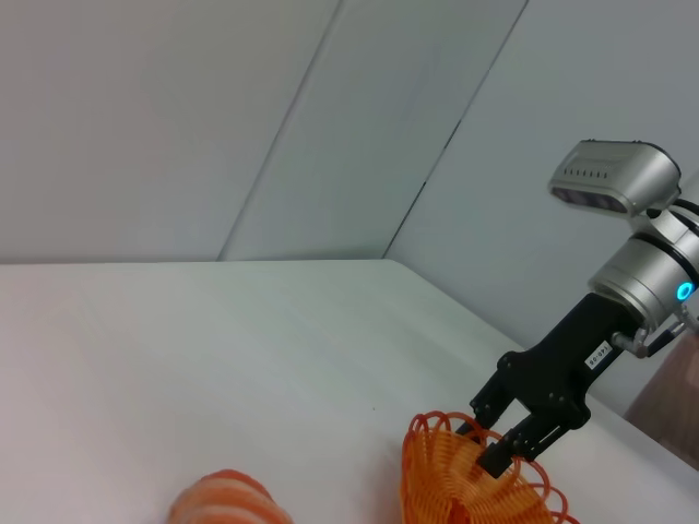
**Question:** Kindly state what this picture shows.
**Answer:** The picture shows a silver and black robotic arm with its gripper at the edge of an orange woven basket on a white table, with a striped orange object nearby.

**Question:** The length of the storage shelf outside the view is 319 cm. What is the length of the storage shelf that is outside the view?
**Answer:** The storage shelf is 319 cm long.

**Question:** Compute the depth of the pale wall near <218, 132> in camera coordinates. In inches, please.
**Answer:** 21.7 inches

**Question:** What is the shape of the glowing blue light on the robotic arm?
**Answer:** The glowing blue light is ring-shaped.

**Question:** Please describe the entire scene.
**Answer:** A robotic arm with a black gripper reaches in from the right and is positioned at the rim of an orange woven basket on a white table. A rounded, orange-and-white striped object is partly visible at the bottom edge. Plain, pale walls with visible seams stand behind the table.

